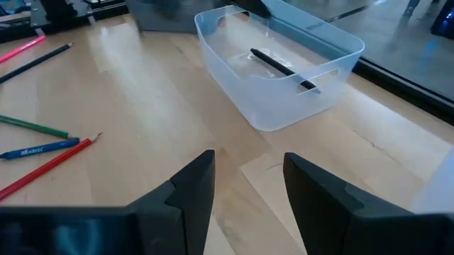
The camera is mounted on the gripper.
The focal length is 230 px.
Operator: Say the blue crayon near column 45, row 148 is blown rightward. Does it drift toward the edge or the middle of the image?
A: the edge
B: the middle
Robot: B
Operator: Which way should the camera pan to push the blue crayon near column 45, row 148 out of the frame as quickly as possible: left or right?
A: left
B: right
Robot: B
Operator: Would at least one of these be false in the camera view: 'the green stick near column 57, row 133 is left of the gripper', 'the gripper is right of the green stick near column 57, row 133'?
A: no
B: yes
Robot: A
